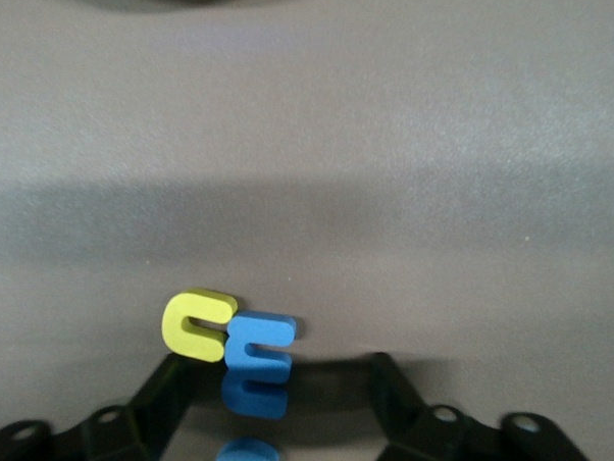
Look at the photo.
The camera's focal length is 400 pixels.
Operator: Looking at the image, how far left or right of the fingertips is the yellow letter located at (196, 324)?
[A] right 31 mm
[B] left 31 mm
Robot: [B] left 31 mm
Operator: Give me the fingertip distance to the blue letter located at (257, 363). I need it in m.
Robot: 0.021 m
